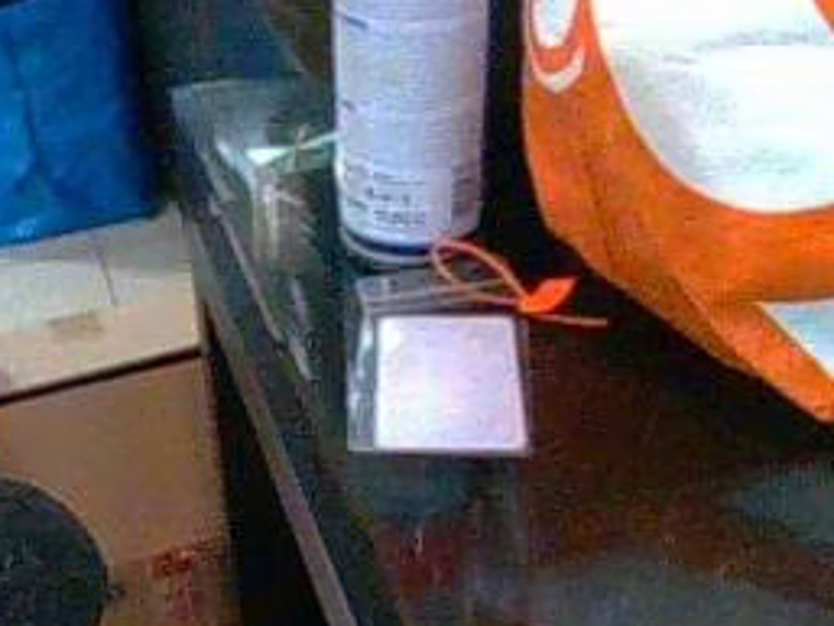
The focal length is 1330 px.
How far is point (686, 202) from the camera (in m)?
0.41
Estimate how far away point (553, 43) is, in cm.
43.9
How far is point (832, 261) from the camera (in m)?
0.41
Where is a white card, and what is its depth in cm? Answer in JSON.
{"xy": [452, 397], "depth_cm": 45.8}
